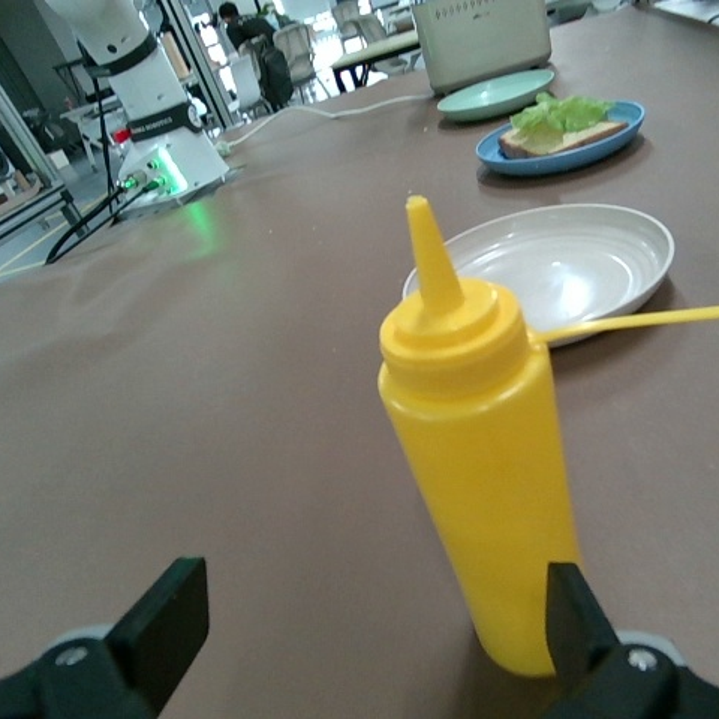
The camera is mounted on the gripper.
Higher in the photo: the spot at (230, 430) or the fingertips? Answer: the spot at (230, 430)
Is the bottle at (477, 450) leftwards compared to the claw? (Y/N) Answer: N
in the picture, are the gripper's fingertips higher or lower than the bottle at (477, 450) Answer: lower
